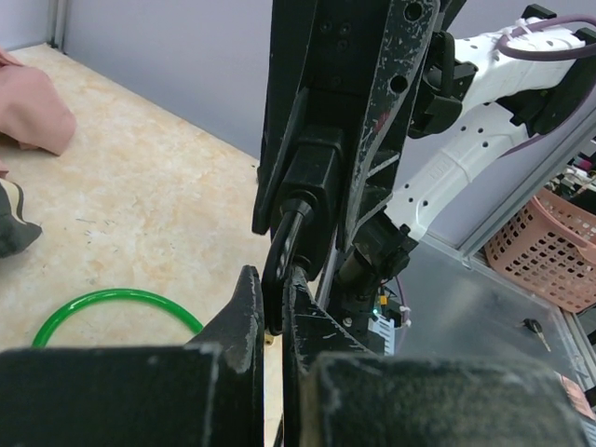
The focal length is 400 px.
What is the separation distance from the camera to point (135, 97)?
2.639 feet

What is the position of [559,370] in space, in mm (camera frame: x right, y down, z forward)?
(468, 264, 743)

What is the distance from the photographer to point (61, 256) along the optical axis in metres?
0.465

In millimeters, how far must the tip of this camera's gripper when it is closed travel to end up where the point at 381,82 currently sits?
100

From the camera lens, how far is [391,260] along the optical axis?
561 millimetres

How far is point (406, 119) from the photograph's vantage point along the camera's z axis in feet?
0.687

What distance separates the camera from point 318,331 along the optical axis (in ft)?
0.284

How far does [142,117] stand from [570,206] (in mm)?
968

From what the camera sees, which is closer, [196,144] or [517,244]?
[196,144]

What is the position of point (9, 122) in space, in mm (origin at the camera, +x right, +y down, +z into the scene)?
(-368, -129, 488)

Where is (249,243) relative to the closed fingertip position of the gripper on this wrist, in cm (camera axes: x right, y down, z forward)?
(-7.0, 1.2, 48.4)

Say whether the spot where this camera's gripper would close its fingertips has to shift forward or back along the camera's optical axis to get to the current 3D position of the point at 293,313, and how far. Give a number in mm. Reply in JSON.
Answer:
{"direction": "back", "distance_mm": 51}

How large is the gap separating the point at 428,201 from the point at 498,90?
0.173 m

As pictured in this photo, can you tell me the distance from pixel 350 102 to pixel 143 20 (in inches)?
30.65

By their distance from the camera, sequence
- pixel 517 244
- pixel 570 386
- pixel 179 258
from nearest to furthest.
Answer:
pixel 179 258 < pixel 570 386 < pixel 517 244

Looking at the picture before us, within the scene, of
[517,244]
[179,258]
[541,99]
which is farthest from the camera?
[517,244]

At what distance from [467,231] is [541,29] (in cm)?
52.9

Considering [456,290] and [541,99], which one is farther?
[456,290]

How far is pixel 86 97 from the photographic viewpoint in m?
0.727

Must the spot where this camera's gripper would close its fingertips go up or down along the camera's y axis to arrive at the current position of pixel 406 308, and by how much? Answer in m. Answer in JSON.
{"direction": "down", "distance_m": 0.120}

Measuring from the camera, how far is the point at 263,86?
32.54 inches

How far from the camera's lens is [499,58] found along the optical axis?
0.375m

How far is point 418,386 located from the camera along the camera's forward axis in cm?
3.3

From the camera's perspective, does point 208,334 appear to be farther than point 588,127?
No

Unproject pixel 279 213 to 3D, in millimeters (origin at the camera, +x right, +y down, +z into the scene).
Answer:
(-8, -4, 161)

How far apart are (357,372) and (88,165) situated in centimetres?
66.1

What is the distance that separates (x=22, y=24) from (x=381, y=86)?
35.30 inches
